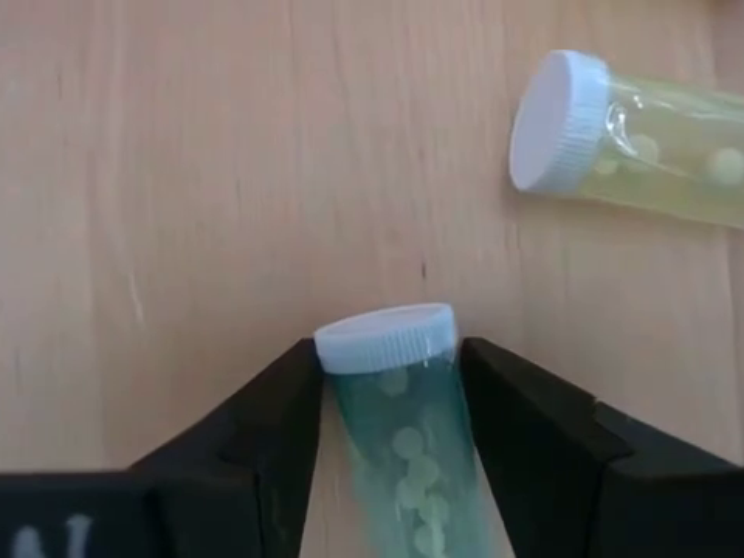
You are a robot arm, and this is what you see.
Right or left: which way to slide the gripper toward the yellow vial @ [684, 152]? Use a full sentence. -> To grasp the yellow vial @ [684, 152], the jaws have to slide right.
